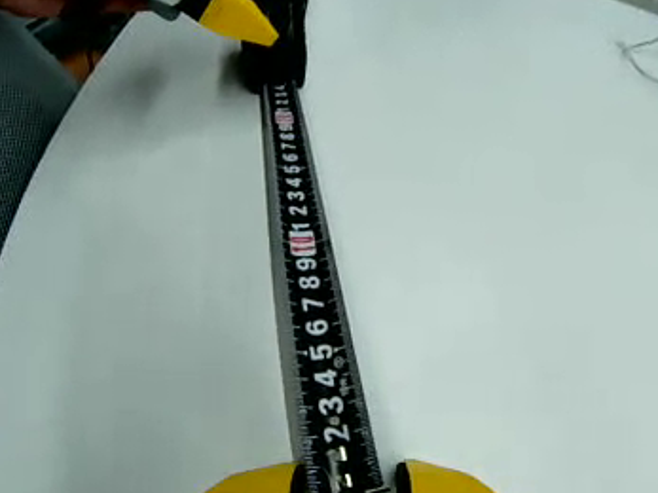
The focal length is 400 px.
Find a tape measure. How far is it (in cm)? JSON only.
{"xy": [327, 402], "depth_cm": 13.3}
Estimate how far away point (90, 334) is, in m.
0.152
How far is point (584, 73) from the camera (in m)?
0.279
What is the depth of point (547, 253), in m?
0.174
